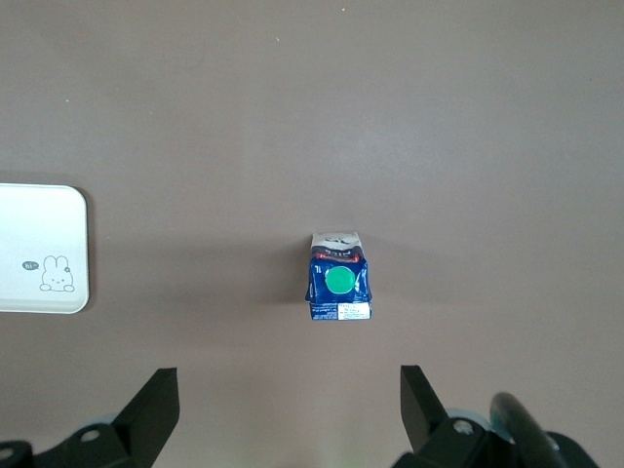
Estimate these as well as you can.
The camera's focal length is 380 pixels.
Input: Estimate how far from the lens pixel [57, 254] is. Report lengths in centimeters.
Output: Somewhere near 64.3 centimeters.
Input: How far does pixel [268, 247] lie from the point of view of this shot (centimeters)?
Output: That's 64.0 centimeters.
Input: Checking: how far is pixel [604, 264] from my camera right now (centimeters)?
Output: 63.9 centimeters, roughly.
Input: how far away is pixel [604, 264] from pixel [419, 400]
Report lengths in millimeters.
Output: approx 694 millimeters
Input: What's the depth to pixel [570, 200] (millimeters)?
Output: It's about 625 millimeters away.
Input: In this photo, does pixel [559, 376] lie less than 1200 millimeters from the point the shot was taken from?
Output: yep
